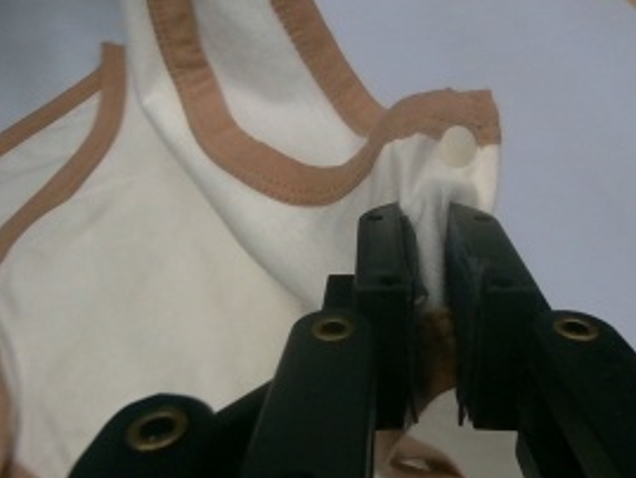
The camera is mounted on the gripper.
Q: Work out which of the surface at column 164, row 178 and the surface at column 310, row 450 is closer to the camera.
A: surface at column 310, row 450
Q: How much further from the lens than the surface at column 100, row 259 is the surface at column 526, row 67? Measure in m. Just the number.
A: 0.087
Q: Depth comparison between the surface at column 561, row 256 and the surface at column 481, row 55: which is farther?
A: surface at column 481, row 55
Q: Can you measure the surface at column 561, row 256 to the surface at column 526, row 67? Measure in m. Just the number.
A: 0.138
Q: Checking: how far is the surface at column 223, row 110 from my camera right now? Measure in m. Just the number.
A: 0.163
Q: Not the pixel distance, the real one: how far is the surface at column 223, row 110 from the surface at column 310, row 450? Measure in m. Just the number.
A: 0.130
